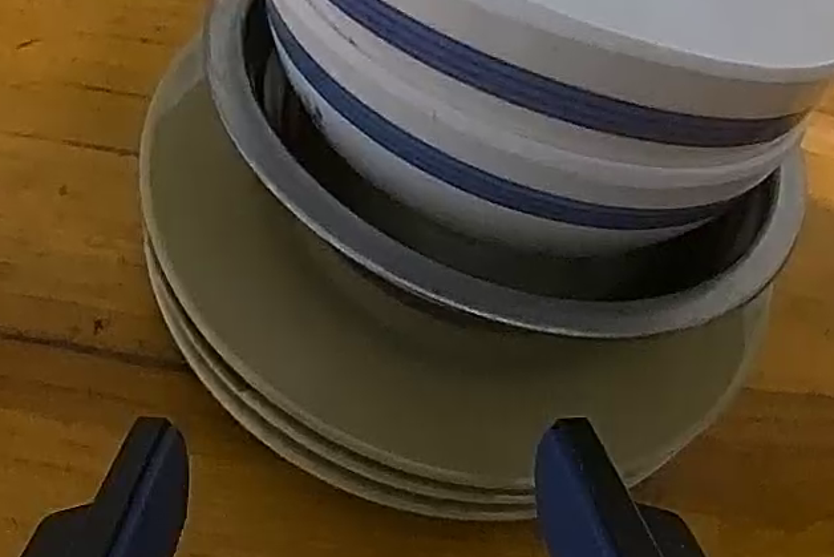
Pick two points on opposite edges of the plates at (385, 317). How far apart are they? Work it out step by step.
Actual span ≈ 11.6 cm
Endpoints: (144, 214), (685, 446)
Span in the image = √((685 − 144)² + (446 − 214)²) = 589 px
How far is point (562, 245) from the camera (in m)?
0.129
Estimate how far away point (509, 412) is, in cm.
14.6
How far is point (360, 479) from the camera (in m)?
0.151
